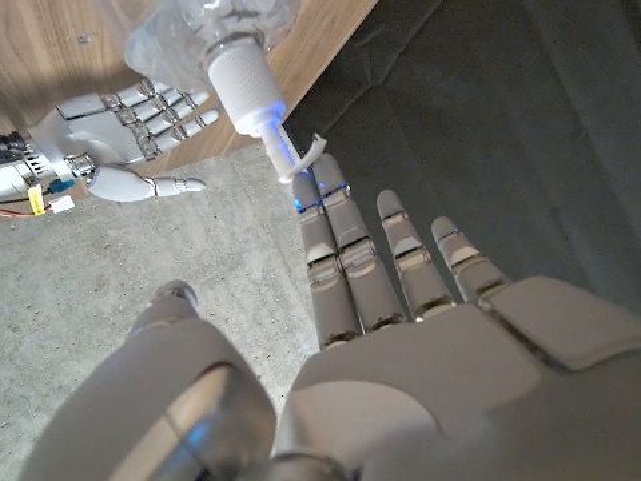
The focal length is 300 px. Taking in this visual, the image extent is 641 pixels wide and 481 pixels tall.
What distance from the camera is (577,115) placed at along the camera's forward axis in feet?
1.369

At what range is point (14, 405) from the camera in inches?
28.02

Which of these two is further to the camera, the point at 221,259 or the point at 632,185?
the point at 221,259

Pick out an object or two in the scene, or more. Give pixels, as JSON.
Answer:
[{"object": "pump nozzle", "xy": [286, 156]}]

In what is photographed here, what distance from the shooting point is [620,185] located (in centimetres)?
41.2

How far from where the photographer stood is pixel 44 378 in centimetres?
74.4

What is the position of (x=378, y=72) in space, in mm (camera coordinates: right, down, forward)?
(129, -337, 650)

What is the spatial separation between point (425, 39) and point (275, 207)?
728mm

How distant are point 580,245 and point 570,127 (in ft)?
0.624

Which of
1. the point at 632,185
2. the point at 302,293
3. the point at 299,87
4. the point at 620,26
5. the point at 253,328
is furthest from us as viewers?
the point at 302,293

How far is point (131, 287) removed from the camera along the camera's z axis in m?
0.868

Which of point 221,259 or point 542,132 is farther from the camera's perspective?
point 221,259

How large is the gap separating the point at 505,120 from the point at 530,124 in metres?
0.041

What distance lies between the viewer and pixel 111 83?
0.455 meters

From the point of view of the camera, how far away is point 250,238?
3.477ft

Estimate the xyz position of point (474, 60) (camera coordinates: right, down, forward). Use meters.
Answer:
(0.265, -0.282, 0.493)

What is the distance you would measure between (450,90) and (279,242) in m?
0.729

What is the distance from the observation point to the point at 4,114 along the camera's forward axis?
0.419 meters
